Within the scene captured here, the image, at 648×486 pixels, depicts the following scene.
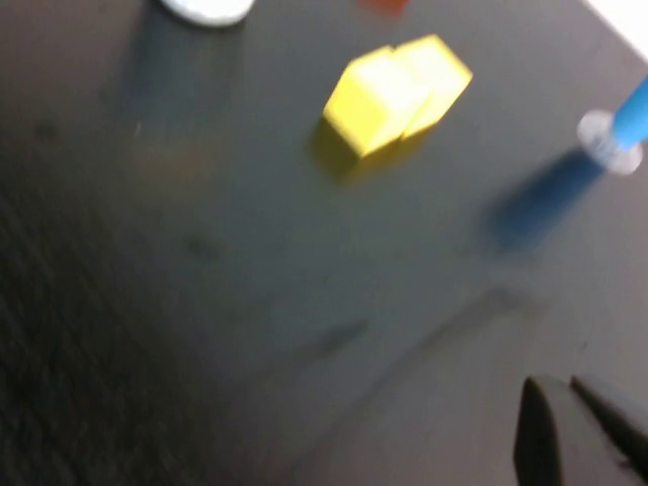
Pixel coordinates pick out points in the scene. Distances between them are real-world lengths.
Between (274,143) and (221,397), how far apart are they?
146 millimetres

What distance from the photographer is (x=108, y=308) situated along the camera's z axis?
245mm

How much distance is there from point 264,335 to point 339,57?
196mm

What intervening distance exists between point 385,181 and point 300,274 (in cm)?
8.5

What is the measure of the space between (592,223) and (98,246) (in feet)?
1.012

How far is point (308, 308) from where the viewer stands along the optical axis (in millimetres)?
283

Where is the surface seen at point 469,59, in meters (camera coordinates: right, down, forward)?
(0.105, -0.131, 0.423)

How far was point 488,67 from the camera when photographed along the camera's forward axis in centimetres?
43.0

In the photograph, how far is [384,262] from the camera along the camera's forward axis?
0.318m

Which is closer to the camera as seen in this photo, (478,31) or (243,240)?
(243,240)

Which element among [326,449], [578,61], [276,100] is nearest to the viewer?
[326,449]

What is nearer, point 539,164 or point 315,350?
point 315,350

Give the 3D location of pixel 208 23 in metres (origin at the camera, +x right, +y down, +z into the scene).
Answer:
(-0.060, -0.127, 0.344)

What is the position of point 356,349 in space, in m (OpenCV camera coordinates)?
(0.019, 0.047, 0.286)

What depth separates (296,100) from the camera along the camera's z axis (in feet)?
1.159

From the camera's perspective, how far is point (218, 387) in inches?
9.73

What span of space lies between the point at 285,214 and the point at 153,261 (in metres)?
0.074

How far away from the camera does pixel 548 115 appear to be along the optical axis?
43.4cm

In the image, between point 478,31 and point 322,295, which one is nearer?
point 322,295

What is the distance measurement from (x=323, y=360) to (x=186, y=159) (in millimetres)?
117

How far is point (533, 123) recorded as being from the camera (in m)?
0.423

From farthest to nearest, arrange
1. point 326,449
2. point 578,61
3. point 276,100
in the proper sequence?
point 578,61 > point 276,100 > point 326,449

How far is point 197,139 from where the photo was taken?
0.306 m
